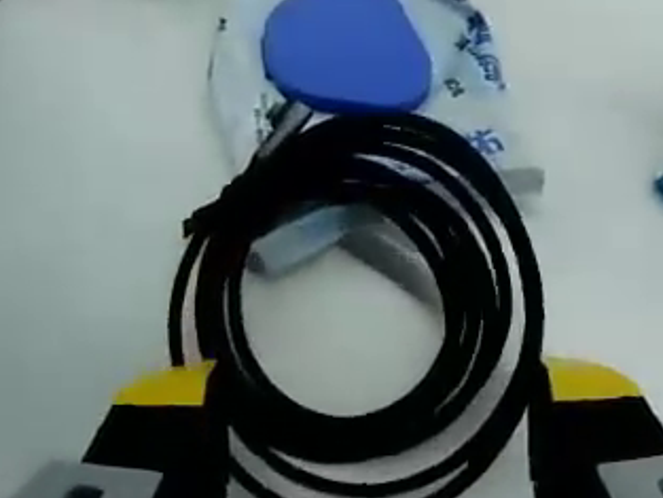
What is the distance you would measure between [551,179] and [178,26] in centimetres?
22.9

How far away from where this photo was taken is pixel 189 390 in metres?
0.092

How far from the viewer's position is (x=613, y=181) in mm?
151

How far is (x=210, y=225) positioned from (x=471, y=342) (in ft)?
0.295

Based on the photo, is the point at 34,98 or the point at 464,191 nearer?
the point at 464,191

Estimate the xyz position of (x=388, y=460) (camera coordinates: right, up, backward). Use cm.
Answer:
(1.6, -6.5, -12.5)

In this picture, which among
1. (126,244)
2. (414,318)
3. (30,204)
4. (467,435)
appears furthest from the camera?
(30,204)

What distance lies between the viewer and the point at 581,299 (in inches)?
5.30

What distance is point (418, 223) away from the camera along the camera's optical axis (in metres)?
0.139

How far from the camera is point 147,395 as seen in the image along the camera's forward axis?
9.1cm

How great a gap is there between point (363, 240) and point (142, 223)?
94 millimetres

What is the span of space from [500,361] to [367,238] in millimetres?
62

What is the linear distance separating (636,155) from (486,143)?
2.78 inches

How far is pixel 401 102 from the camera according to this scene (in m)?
0.170

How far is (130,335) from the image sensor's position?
157 mm

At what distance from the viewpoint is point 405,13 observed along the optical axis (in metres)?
0.197

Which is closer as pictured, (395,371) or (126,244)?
(395,371)

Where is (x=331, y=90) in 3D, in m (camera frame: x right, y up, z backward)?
(-0.001, 0.066, -0.178)

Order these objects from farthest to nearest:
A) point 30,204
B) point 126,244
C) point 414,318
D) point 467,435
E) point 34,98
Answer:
1. point 34,98
2. point 30,204
3. point 126,244
4. point 414,318
5. point 467,435

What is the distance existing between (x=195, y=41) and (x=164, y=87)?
0.038 meters

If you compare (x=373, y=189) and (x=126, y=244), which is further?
(x=126, y=244)

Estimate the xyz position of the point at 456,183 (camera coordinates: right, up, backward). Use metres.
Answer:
(0.038, 0.020, -0.132)

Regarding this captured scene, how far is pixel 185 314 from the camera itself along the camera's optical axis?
0.512ft
